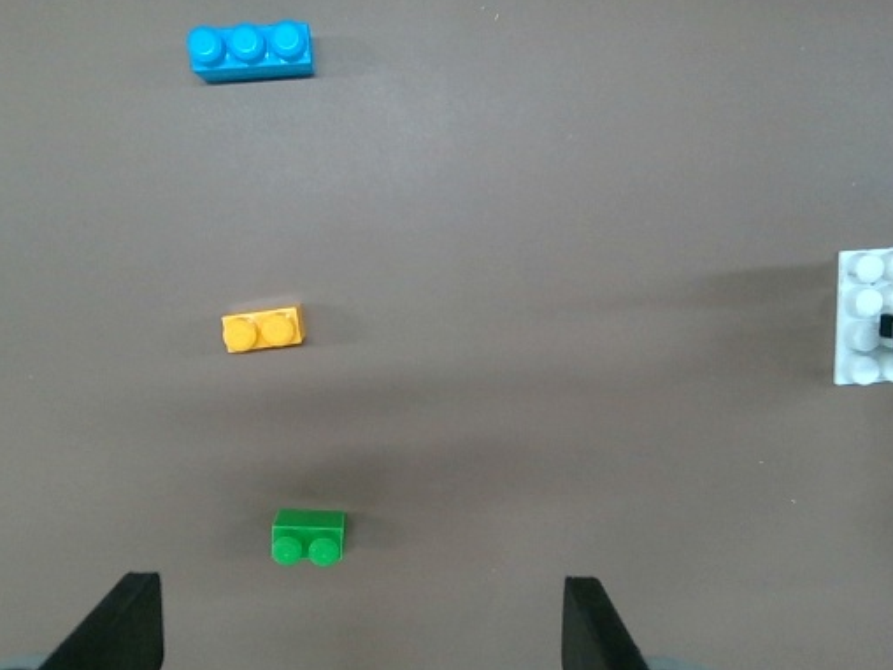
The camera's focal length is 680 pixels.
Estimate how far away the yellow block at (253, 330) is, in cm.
55.4
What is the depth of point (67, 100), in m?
0.57
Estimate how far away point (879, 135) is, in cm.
61.2
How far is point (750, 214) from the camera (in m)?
0.62
